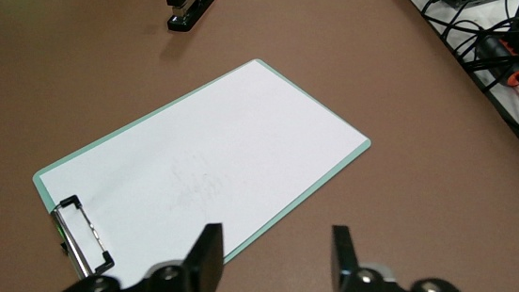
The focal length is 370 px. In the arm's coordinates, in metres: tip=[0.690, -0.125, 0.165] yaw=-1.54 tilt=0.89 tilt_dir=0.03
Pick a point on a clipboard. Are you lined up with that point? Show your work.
Clipboard: at (232, 154)
Spot straight below the gripper: below the picture
Offset right in the picture ≈ -0.068 m
Offset up in the picture ≈ 0.185 m
Picture right, in the arm's axes = (cos(yaw), sin(yaw)) = (cos(-1.54), sin(-1.54)) = (0.031, -1.000)
Picture up, in the arm's axes = (-sin(yaw), cos(yaw)) = (1.000, 0.031)
Move = offset right · picture right + offset up · picture up = -0.068 · (0.031, -1.000) + 0.185 · (1.000, 0.031) = (0.183, 0.074) m
Goal = tip + move = (0.690, -0.125) + (0.183, 0.074) = (0.873, -0.051) m
Length of the move = √(0.183² + 0.074²) = 0.197 m
Lined up (within 0.02 m)? 0.197 ≥ 0.02, so no
